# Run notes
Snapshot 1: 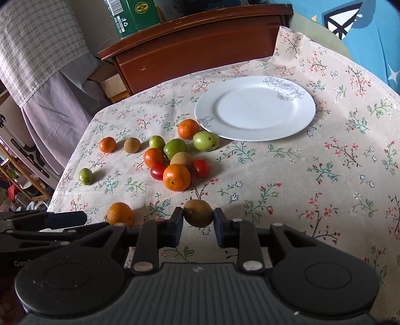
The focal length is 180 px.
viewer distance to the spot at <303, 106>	10 inches.
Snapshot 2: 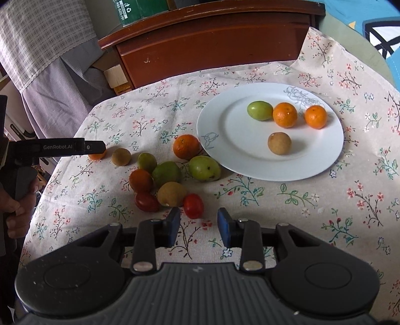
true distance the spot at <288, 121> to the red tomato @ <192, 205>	6 inches.
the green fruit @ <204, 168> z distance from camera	8 inches.
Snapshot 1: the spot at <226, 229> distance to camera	4 inches.
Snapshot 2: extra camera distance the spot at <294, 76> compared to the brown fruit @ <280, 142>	5 inches.
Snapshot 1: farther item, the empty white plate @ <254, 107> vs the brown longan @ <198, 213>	The empty white plate.
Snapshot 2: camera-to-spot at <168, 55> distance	14 inches.
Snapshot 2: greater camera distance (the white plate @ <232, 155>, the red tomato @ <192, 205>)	The white plate.
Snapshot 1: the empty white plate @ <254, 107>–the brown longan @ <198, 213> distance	9 inches.
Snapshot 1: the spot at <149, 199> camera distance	9 inches.
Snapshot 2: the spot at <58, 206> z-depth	10 inches.
